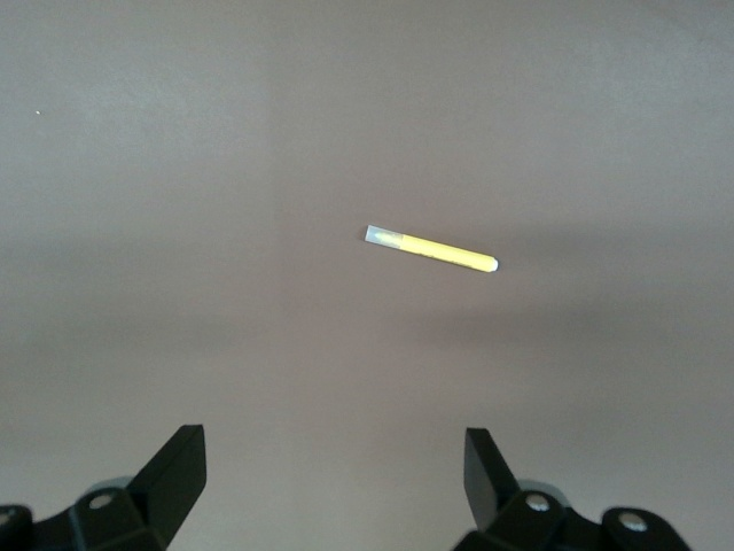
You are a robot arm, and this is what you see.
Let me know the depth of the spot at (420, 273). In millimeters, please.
About 446 mm.
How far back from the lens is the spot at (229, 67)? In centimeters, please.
About 39.5 cm.
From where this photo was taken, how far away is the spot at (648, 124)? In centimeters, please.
About 40.4 cm.
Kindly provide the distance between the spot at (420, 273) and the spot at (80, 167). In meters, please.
About 0.343 m.
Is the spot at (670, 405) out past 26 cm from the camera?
Yes.
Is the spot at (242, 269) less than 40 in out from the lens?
Yes.
